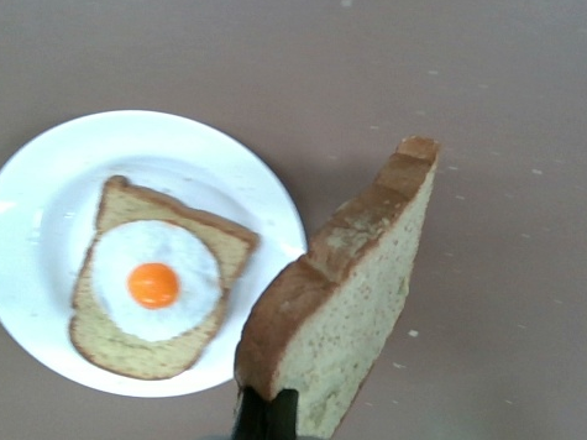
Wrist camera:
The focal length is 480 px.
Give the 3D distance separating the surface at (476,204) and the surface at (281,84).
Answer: 187 mm
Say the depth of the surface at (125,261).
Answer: 335 mm
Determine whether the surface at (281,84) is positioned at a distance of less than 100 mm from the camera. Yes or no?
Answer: No
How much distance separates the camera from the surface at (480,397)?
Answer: 466 mm
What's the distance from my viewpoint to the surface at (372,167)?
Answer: 370 mm
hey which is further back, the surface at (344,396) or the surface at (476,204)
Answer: The surface at (476,204)
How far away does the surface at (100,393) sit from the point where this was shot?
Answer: 405 mm
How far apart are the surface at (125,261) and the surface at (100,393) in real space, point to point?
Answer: 148 mm
